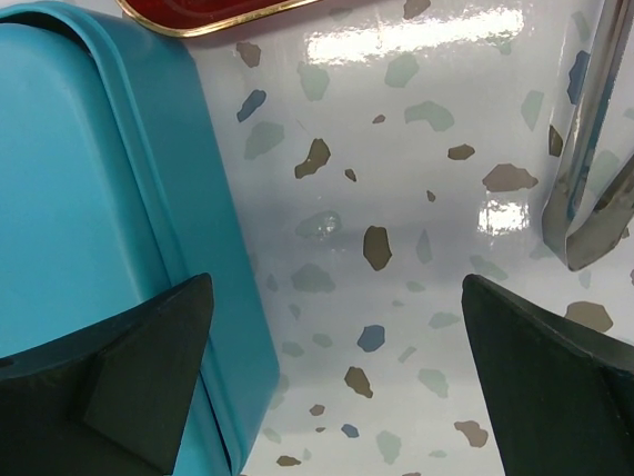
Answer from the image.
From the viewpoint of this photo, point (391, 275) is 19.5cm away.
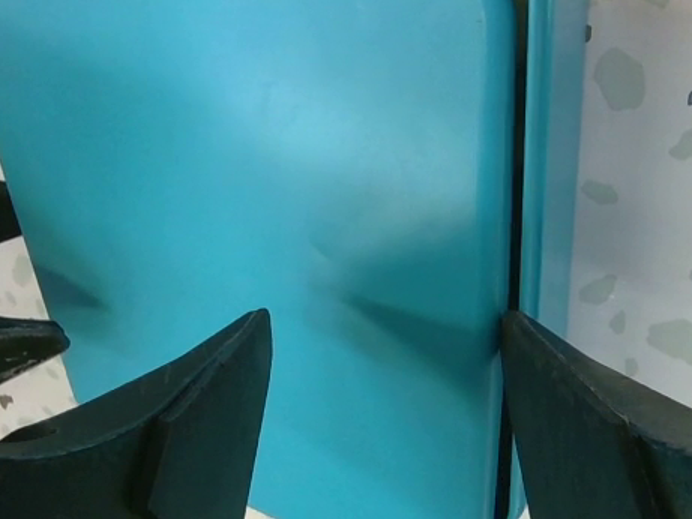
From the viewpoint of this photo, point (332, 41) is 13.5cm away.
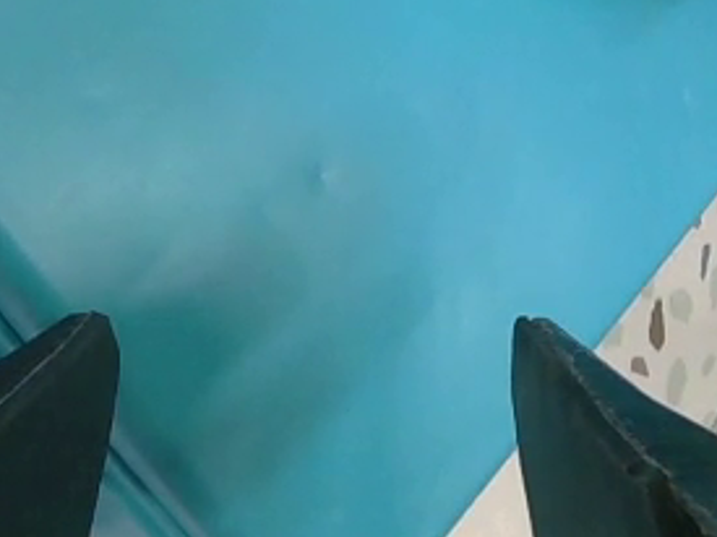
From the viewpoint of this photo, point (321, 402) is 17.7cm away.
